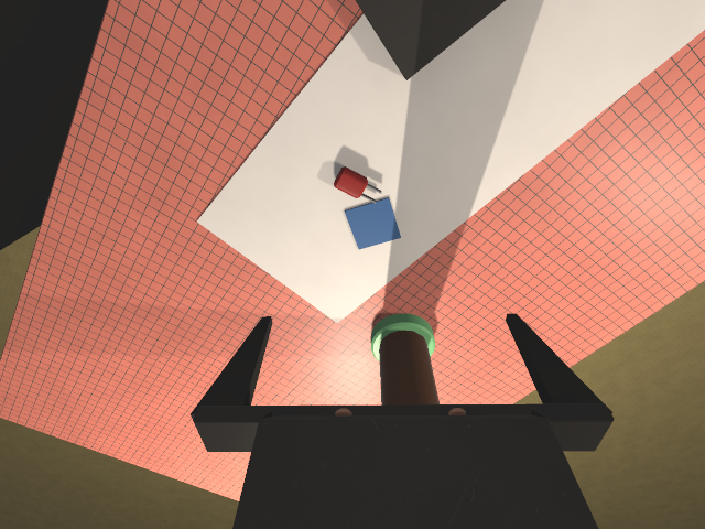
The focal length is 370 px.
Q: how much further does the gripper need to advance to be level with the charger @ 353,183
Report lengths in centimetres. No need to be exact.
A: About 26 cm.
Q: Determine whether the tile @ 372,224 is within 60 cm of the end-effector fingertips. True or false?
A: True.
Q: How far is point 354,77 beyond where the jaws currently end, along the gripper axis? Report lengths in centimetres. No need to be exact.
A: About 27 cm.
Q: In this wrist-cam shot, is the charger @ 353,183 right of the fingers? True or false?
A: False.
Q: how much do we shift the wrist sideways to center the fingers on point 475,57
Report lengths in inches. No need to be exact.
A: Right 4 in.
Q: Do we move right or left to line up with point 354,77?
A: Left.
